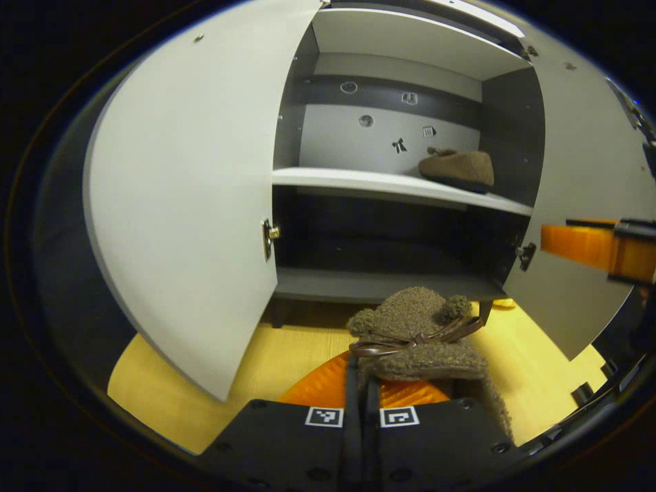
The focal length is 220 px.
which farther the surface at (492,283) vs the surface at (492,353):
surface at (492,283)
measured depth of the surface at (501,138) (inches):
14.1
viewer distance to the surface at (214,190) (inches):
6.7
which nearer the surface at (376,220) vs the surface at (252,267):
surface at (252,267)
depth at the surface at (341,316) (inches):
17.4
